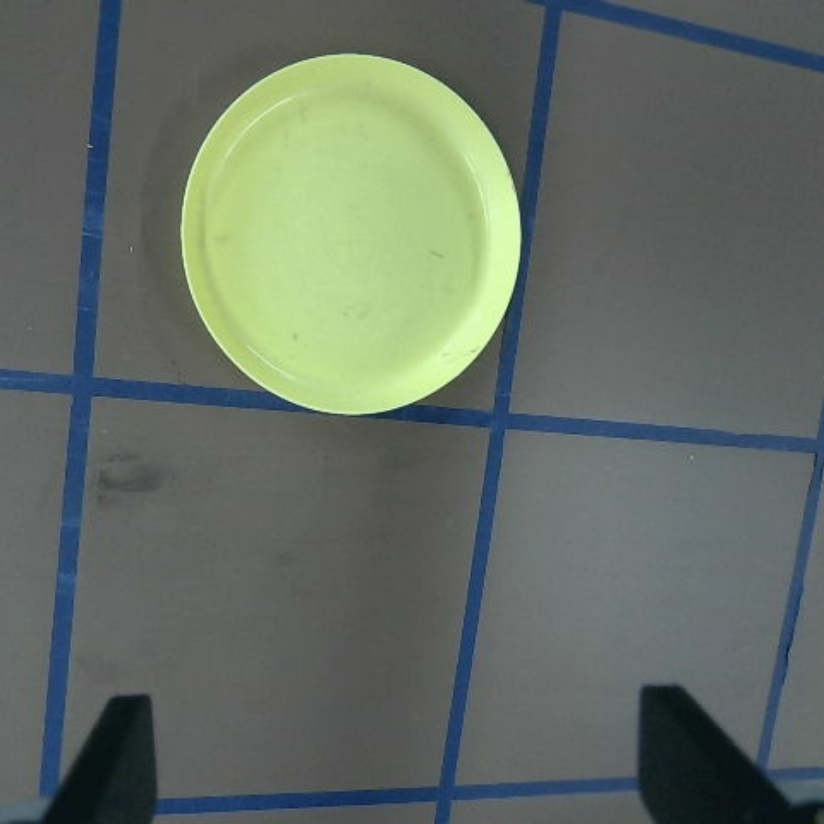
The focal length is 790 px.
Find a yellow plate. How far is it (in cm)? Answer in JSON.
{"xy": [351, 218], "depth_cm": 42.9}
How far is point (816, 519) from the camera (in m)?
0.540
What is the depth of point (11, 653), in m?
0.423
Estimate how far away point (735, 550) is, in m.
0.527
